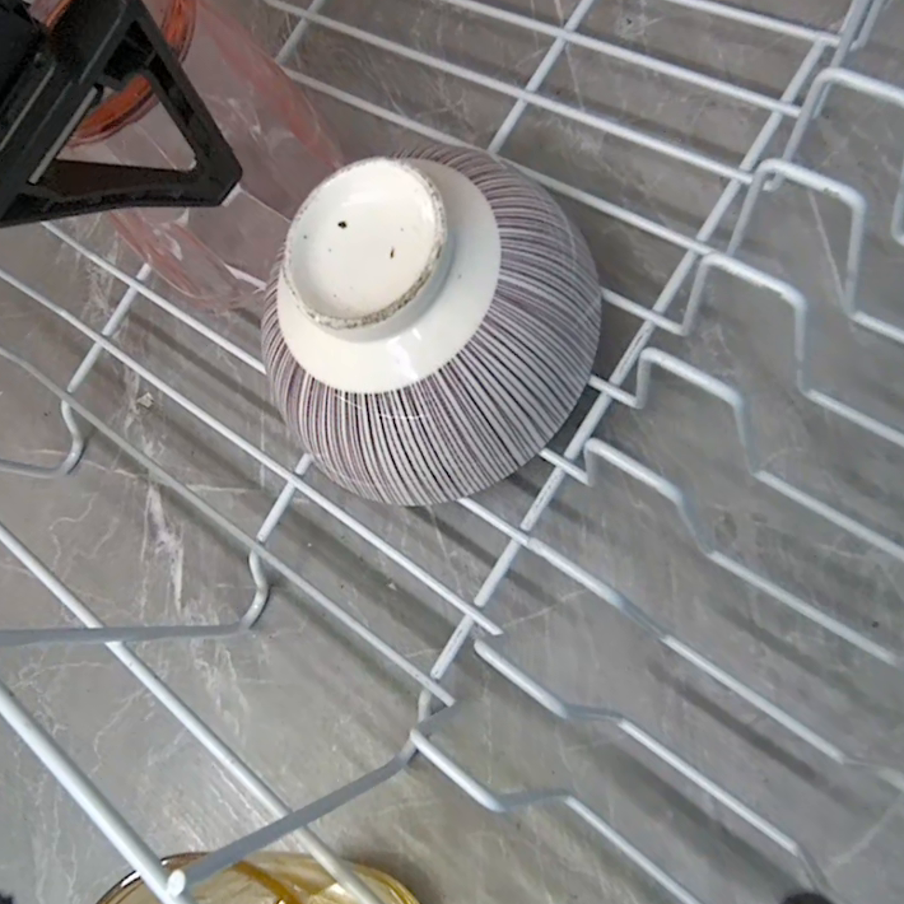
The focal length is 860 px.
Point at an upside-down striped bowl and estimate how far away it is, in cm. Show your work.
Position in the image: (432, 330)
Endpoints: (264, 291), (592, 362)
Size in pixels = sqrt((592 - 264)**2 + (362 - 291)**2) = 336 px
Actual size ~ 10.0 cm
Distance from the camera = focal length * actual size / size in pixels = 860 * 10.0 / 336 = 25.6 cm
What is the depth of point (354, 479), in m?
0.265
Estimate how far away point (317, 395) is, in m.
0.253
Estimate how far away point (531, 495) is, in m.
0.290
